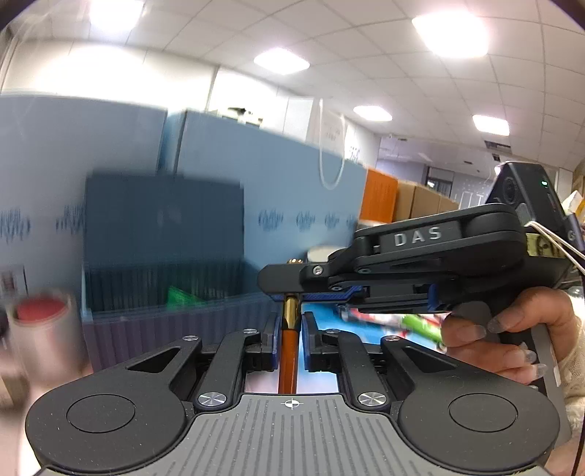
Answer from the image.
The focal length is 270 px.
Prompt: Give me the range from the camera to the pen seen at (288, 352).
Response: 0.4ft.

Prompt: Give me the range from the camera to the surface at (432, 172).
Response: 19.0ft.

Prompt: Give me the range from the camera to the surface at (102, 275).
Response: 0.8ft.

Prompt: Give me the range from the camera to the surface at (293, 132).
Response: 1.5ft.

